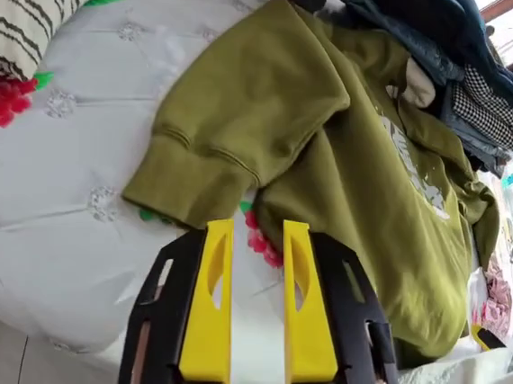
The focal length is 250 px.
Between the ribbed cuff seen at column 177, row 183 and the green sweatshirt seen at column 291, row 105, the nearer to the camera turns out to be the ribbed cuff.
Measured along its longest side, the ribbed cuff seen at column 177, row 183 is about 0.085 meters.
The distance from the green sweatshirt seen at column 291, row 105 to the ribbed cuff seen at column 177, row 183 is 0.160 meters.
